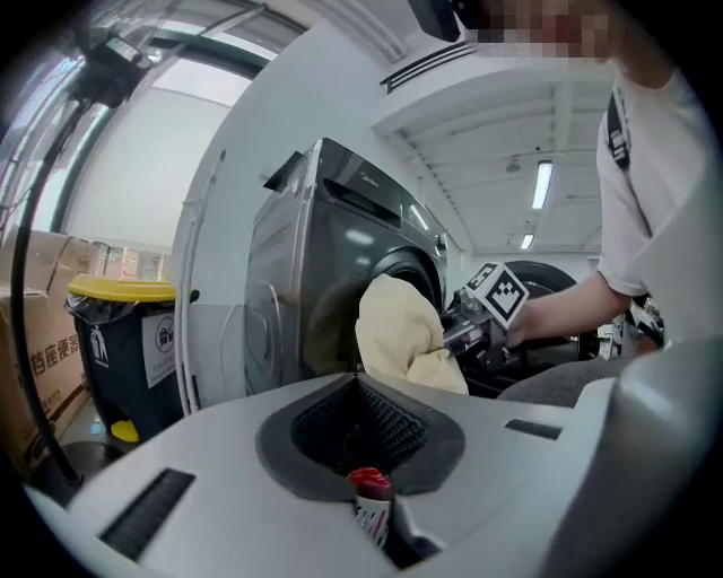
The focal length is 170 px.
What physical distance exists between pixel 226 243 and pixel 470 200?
3500 millimetres

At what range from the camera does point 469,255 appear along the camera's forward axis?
429.8 centimetres

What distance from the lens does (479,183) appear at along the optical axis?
6.694ft

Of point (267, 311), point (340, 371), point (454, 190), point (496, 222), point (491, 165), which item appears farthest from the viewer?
point (496, 222)

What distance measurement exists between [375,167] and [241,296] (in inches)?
28.69

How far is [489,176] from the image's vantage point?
71.99 inches

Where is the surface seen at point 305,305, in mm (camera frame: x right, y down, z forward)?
(-69, 18, 216)

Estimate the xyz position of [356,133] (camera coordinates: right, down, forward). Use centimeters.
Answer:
(-1.8, -137.5, 117.3)

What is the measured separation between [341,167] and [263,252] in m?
0.26

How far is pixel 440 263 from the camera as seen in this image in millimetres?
496

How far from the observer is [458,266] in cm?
410.2

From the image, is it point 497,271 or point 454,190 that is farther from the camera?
point 454,190

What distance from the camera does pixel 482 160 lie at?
1.60m

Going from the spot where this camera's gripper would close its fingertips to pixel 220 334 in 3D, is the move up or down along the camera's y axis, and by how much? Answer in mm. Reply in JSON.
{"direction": "down", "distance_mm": 96}

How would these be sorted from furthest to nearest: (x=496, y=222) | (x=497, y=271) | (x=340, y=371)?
(x=496, y=222), (x=340, y=371), (x=497, y=271)

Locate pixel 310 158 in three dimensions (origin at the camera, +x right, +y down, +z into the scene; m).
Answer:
(-0.079, -0.219, 0.233)

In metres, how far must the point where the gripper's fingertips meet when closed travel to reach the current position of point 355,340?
0.16

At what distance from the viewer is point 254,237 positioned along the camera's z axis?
485mm

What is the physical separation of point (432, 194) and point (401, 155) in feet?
2.90

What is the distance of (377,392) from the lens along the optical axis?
86 mm

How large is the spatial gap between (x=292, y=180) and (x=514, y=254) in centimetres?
501.8

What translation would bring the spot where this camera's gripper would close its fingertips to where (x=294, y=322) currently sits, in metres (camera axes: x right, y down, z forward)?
(-0.093, -0.012, 0.108)

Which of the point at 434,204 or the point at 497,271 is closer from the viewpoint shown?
the point at 497,271

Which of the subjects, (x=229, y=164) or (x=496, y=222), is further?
(x=496, y=222)

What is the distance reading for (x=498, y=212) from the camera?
258.2 centimetres

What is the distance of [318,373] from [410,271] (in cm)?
29.3

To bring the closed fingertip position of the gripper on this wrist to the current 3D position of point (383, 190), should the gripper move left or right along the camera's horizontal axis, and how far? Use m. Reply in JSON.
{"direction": "right", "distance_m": 0.040}
